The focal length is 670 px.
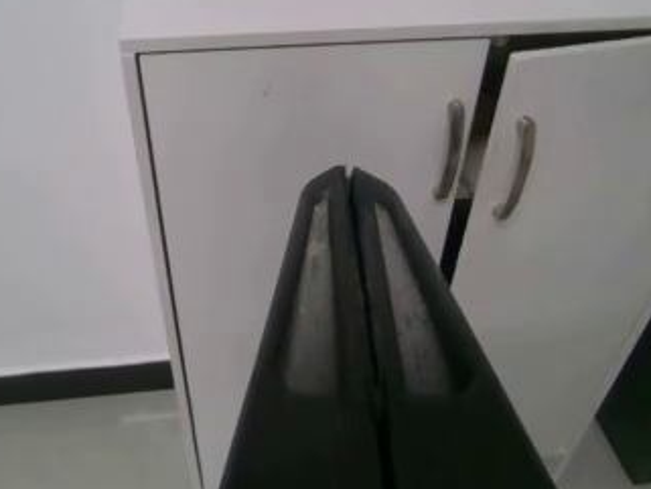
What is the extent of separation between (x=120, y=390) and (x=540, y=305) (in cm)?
68.5

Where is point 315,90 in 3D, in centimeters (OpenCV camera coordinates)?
(-0.7, -10.1, 43.2)

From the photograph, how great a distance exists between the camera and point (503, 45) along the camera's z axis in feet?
1.485

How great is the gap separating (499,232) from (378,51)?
0.217 metres

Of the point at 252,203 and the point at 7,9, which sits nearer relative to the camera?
the point at 252,203

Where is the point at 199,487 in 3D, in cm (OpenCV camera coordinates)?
(-14.9, 28.5, 78.5)

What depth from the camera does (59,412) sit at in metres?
1.028

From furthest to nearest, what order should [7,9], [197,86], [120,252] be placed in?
[120,252] > [7,9] > [197,86]

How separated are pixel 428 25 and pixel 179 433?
79.3 centimetres

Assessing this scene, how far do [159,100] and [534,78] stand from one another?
0.256 m

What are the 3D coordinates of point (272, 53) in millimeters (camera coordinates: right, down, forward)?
(-33, -118, 405)

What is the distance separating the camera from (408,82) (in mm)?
443

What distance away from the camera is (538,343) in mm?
705

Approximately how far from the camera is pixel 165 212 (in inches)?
18.47

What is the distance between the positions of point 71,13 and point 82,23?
13 mm

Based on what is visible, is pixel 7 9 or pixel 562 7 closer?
pixel 562 7

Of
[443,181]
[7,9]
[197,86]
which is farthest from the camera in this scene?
[7,9]

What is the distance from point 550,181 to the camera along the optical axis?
0.538 metres

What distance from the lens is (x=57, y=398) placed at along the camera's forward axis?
40.88 inches

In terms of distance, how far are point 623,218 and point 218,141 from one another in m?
0.365

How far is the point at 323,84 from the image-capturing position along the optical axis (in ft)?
1.408

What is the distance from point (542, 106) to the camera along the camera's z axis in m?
0.483

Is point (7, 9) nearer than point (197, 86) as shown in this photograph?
No
